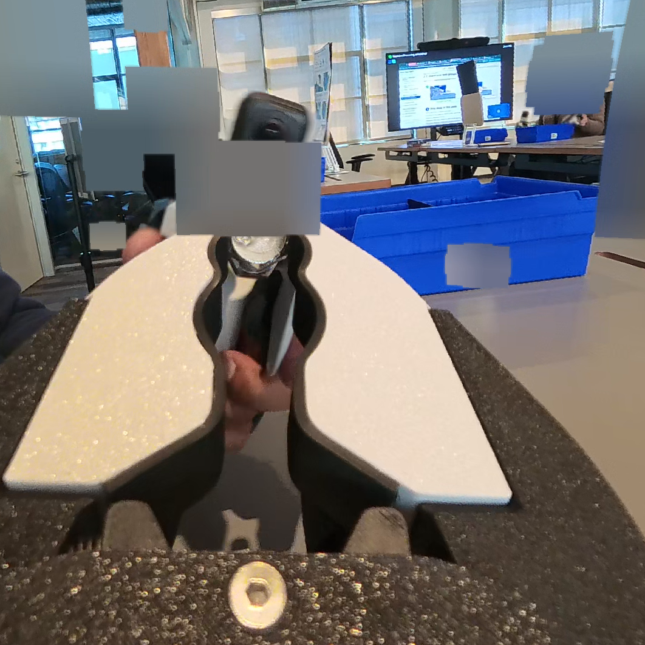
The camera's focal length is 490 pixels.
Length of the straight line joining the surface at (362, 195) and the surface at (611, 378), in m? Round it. 0.42
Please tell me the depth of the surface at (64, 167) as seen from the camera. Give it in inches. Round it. 154
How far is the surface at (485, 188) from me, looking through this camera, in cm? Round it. 76
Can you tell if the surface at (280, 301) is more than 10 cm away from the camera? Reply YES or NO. YES
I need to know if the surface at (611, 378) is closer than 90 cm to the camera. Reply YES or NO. YES
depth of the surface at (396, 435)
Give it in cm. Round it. 8
